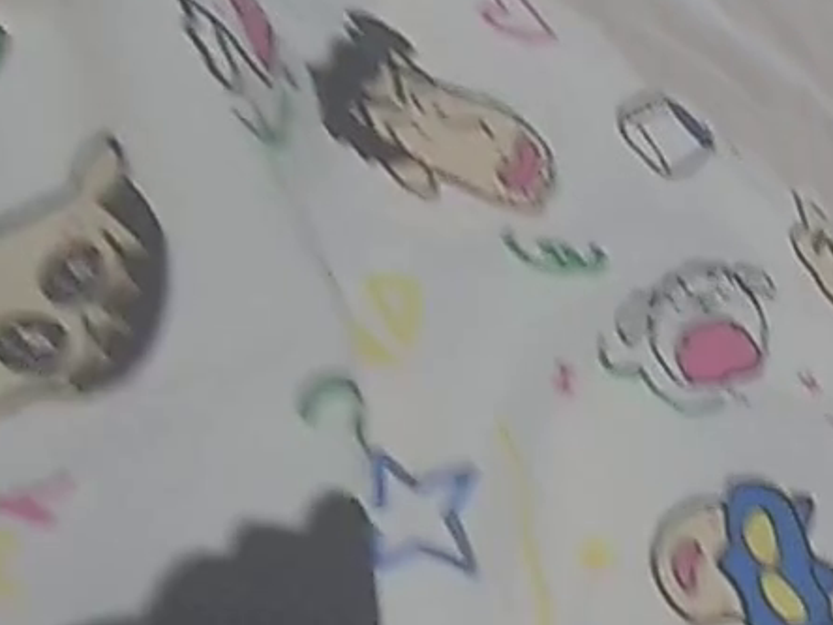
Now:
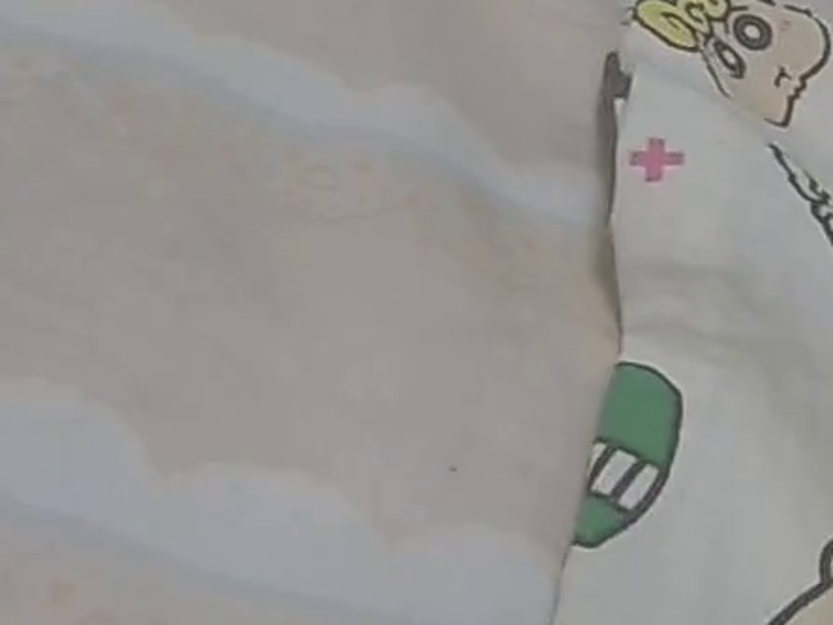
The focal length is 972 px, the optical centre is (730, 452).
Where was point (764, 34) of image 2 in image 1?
out of view
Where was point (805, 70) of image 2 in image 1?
out of view
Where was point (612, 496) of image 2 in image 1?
out of view
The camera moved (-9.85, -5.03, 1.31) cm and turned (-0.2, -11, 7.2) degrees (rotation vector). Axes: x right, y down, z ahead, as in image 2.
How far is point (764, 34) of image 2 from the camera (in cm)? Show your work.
Match in image 1: out of view, so can't triangulate
Depth ≈ 21.4 cm
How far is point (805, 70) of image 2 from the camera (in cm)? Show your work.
Match in image 1: out of view, so can't triangulate
Depth ≈ 21.5 cm
